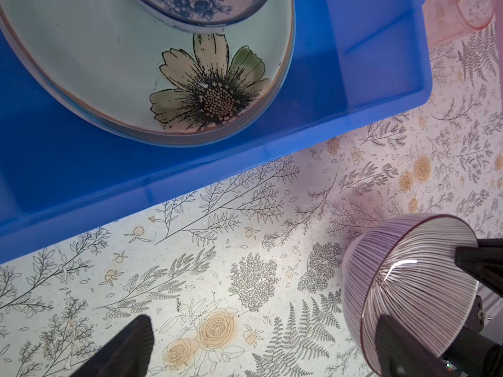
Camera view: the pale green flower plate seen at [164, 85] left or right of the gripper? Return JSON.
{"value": "left"}
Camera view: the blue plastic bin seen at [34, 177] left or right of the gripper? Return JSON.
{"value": "left"}
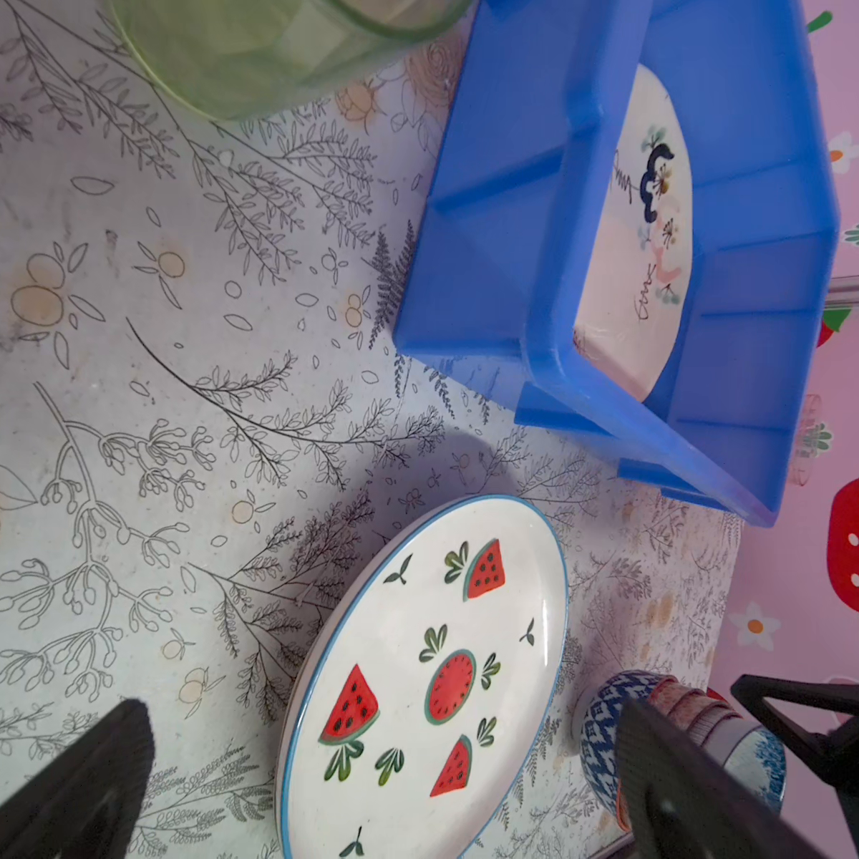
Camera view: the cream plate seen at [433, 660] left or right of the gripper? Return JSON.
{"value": "right"}
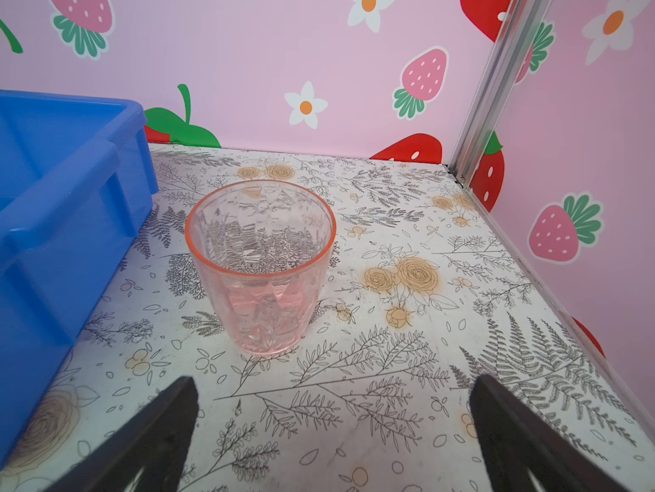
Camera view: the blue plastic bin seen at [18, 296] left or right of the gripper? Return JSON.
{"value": "left"}
